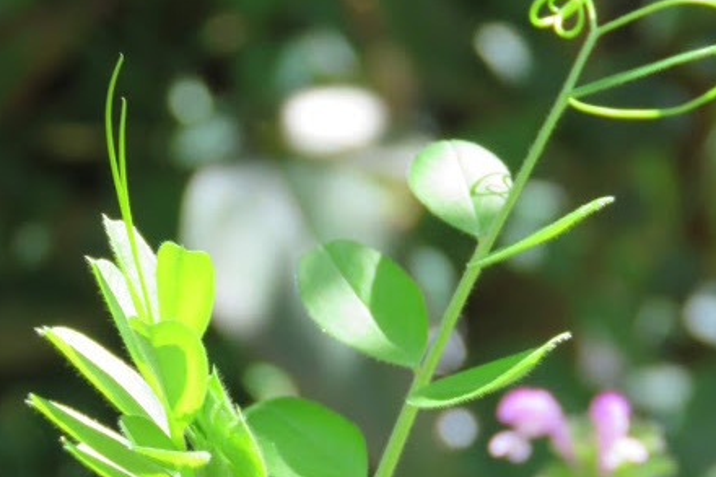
The depth at the thin green branch seen at (x=427, y=371) is 9.8 inches.
Measured from the camera, the closer of the purple flower seen at (x=529, y=425) and the curled tendril seen at (x=666, y=62) is the curled tendril.
